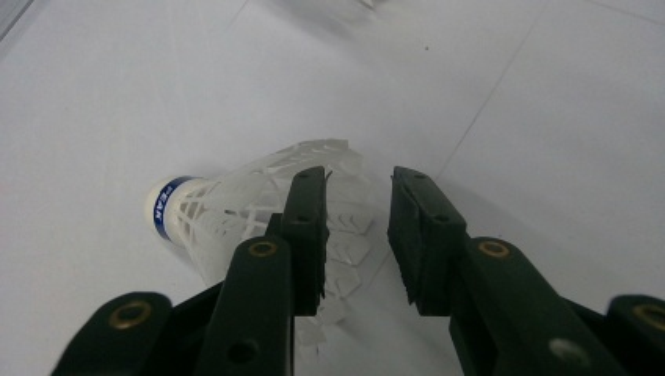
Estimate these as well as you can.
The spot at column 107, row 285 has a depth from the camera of 143 mm.
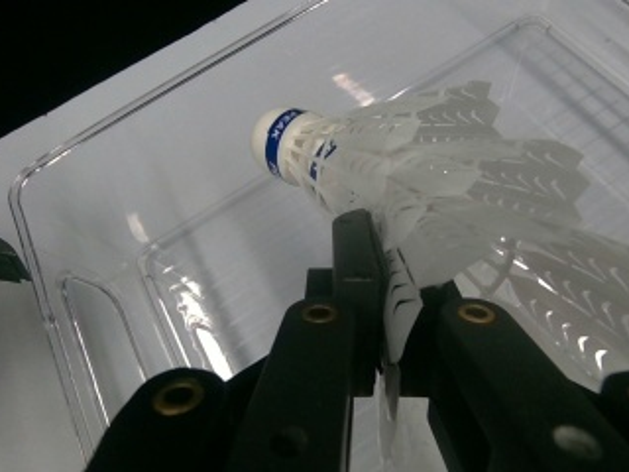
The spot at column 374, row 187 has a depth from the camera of 116 mm.
